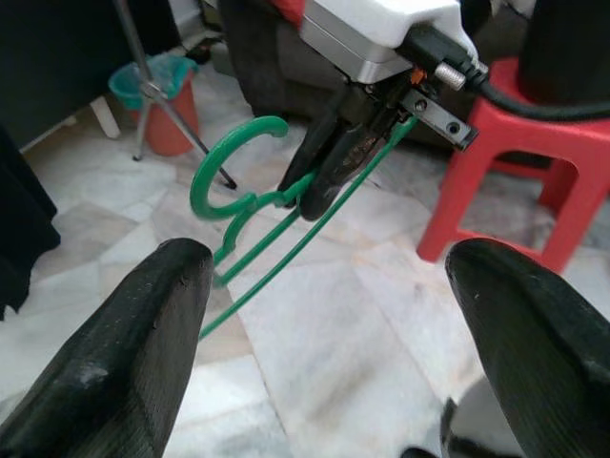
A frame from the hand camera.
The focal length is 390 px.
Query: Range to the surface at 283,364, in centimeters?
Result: Roughly 88.2 cm from the viewpoint.
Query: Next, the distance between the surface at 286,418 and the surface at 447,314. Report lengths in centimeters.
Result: Straight line: 44.9 cm.
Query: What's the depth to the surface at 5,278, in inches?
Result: Maybe 36.4 in.
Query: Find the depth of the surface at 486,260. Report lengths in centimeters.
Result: I'd estimate 8.5 cm.
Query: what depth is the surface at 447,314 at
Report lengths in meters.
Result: It's roughly 0.939 m from the lens.
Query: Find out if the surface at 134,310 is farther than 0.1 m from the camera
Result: no
